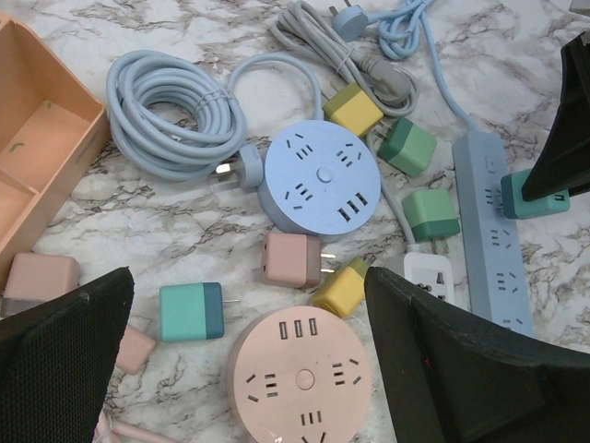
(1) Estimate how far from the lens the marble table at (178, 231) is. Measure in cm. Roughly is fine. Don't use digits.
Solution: thirty-two centimetres
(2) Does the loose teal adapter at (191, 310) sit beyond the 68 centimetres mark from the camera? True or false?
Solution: false
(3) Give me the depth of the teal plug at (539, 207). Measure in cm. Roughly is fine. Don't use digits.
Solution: thirty-six centimetres
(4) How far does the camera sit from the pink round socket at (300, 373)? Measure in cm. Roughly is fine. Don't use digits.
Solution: twenty-nine centimetres
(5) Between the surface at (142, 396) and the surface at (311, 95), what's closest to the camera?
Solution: the surface at (142, 396)
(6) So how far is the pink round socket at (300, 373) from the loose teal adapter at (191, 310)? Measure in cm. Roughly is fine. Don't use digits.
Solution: nine centimetres
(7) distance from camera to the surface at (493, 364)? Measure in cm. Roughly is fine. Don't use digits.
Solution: seven centimetres
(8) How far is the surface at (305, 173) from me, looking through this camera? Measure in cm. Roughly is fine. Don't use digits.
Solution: thirty-four centimetres
